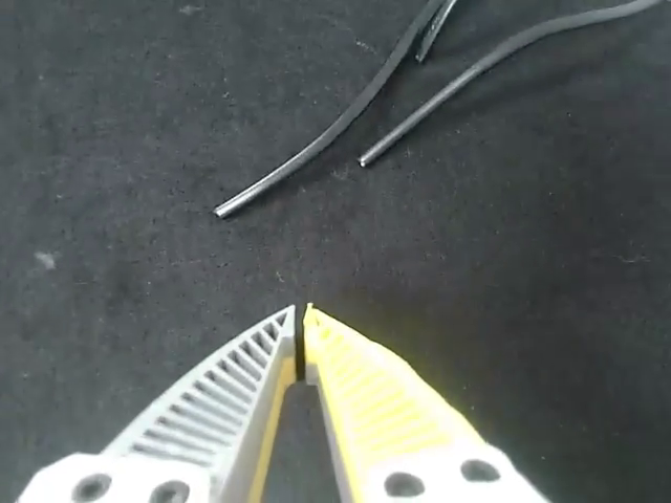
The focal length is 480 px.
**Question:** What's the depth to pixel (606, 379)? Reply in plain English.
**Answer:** The depth is 14.3 cm.

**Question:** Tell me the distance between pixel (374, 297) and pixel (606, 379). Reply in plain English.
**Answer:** Approximately 7.3 cm.

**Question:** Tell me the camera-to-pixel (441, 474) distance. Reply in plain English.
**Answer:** It's 7.3 cm away.

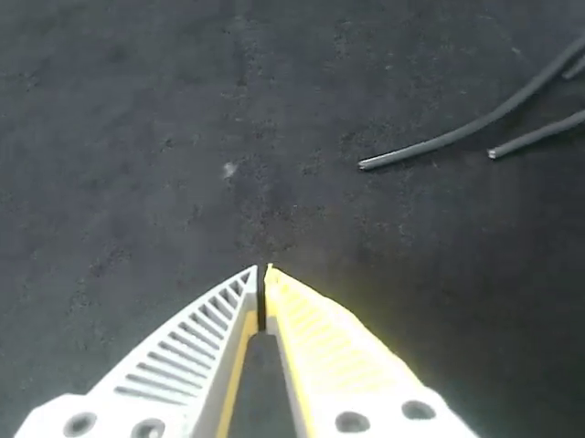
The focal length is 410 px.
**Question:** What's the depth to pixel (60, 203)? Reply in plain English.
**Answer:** The depth is 19.3 cm.

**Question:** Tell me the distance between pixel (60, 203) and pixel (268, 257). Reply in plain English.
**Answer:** Approximately 10.1 cm.

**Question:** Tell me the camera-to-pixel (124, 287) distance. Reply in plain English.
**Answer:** It's 18.1 cm away.

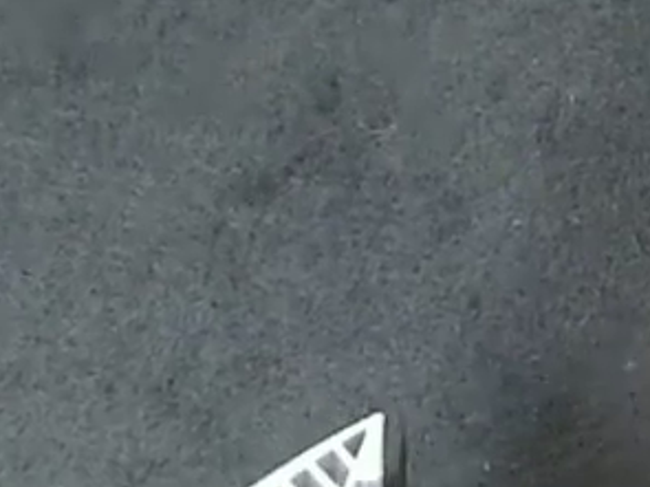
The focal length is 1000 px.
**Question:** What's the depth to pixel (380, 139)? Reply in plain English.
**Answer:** The depth is 15.8 cm.

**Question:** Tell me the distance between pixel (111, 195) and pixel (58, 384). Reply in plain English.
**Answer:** Approximately 3.1 cm.

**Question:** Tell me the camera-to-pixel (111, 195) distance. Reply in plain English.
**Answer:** It's 16.7 cm away.

